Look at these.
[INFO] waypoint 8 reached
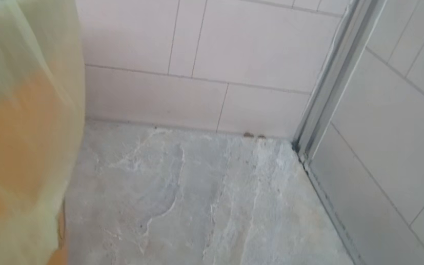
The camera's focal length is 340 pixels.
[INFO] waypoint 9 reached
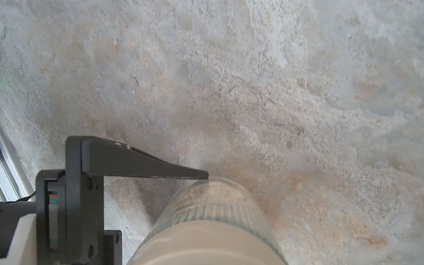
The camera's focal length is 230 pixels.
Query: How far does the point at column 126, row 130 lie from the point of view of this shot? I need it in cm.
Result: 24.0
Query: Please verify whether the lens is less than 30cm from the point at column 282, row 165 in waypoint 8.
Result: no
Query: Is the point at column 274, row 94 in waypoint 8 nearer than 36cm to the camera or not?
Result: no
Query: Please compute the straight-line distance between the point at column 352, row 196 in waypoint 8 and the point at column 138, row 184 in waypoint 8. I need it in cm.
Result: 29.9
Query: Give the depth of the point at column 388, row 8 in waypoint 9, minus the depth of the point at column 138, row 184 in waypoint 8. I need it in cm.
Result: -25.8
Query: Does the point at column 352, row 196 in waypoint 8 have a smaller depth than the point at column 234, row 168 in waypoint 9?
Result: no
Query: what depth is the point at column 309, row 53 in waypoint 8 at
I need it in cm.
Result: 53.7
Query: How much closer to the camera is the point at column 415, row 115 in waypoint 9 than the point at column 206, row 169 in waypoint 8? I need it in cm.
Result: 31.3
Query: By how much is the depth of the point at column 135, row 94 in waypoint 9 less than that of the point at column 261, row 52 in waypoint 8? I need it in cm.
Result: 29.0
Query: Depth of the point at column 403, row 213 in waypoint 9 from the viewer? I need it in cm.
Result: 18.2
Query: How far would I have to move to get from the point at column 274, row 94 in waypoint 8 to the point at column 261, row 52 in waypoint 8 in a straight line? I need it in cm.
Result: 7.5
